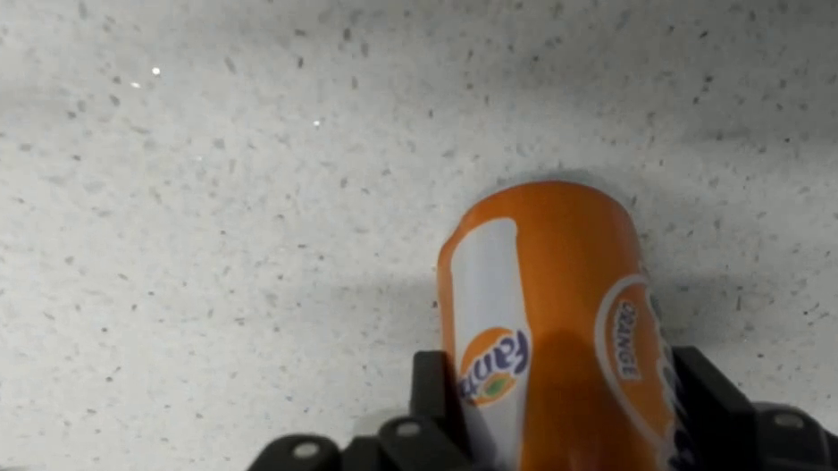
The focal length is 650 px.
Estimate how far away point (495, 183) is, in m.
0.187
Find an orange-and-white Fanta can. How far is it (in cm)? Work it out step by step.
Position in the image: (556, 347)
Opposite edges: (458, 394), (662, 340)
Span in the image = √((662 - 458)² + (394 - 340)²) = 211 px
Physical span ≈ 4.9 cm
Distance = focal length · physical span / span in the image = 650 · 4.9 / 211 = 15.1 cm
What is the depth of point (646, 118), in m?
0.176
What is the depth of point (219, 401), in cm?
24.0
